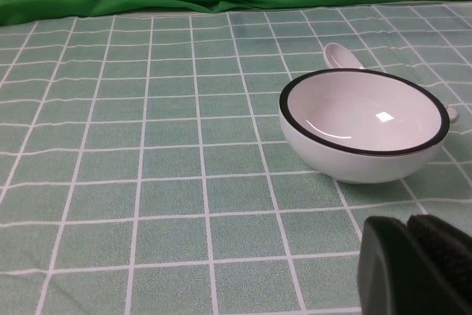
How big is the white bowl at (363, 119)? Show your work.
Real span ≈ 10.6 cm
Edges: (279, 106), (440, 146)
Span in pixels = √((440 - 279)² + (146 - 106)²) = 166 px
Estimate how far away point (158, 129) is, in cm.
40.5
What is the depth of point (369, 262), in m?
0.110
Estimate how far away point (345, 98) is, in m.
0.373
